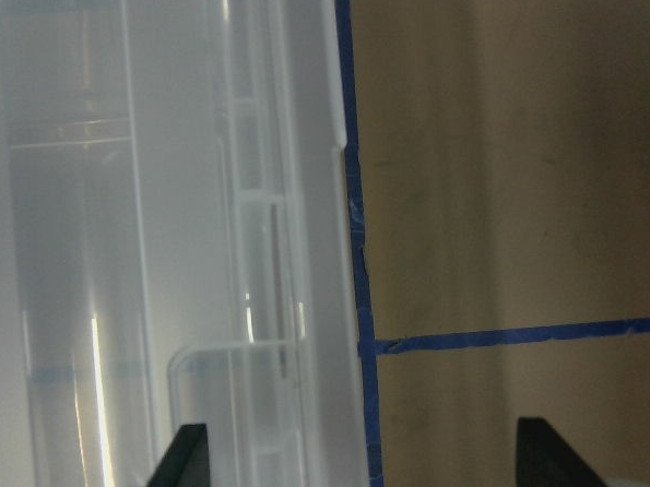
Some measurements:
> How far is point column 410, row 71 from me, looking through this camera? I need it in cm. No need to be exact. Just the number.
33
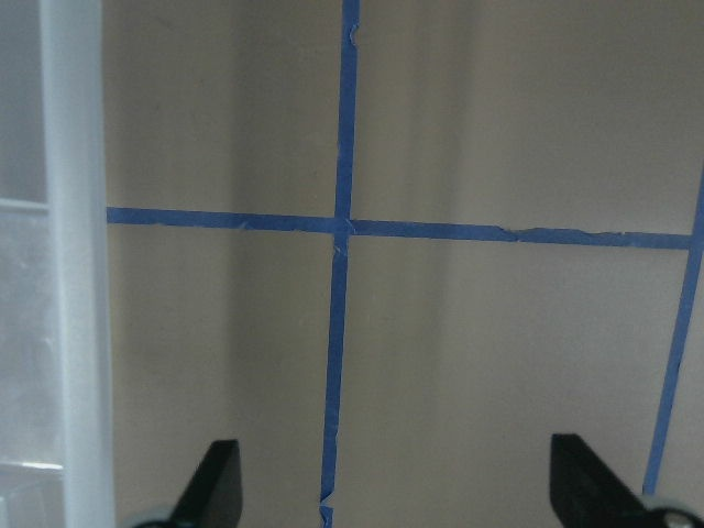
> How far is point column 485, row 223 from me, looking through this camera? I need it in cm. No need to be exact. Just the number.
33
